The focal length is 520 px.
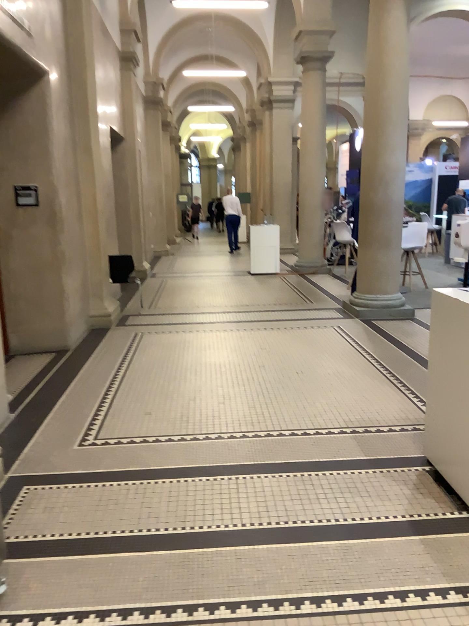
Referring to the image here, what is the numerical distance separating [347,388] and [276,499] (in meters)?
1.61

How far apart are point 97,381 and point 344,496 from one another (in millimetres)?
2378

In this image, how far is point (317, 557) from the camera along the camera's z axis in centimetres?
216

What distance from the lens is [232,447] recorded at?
3.14 m

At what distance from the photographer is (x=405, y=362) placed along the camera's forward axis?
449 centimetres

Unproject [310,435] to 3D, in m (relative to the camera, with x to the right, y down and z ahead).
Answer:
(0.49, 0.82, 3.28)

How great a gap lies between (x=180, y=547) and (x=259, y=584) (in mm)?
399

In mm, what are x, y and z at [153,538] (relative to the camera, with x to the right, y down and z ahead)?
(-354, 1030, 2309)

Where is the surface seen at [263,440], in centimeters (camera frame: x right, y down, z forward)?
(19, 83, 323)

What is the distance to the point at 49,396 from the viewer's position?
399 cm

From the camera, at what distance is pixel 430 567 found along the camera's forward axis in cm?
210

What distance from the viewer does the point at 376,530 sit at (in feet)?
7.58

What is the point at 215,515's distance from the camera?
2455 millimetres

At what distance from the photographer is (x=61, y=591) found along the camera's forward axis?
2.00 meters

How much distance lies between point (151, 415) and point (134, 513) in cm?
115

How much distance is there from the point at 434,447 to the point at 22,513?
84.4 inches

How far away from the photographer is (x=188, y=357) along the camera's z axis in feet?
16.0
